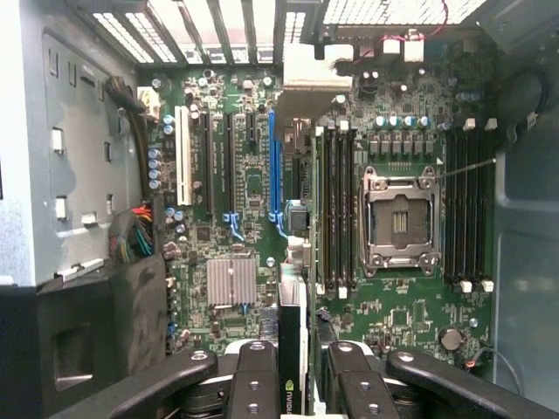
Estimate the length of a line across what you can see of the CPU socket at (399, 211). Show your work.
True span ≈ 8.4 cm
Edges: (399, 177), (400, 267)
Apparent span = √((400 − 399)² + (267 − 177)²) = 90 px
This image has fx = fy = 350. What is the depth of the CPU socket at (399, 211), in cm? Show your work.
Depth = focal length × true span ÷ apparent span = 350 × 8.4 ÷ 90 = 32.7 cm
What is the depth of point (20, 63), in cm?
16.6
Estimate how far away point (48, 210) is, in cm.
18.3
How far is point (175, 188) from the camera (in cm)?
31.3
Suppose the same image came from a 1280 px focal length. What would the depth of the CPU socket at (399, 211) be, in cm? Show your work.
Depth = focal length × true span ÷ apparent span = 1280 × 8.4 ÷ 90 = 119.5 cm
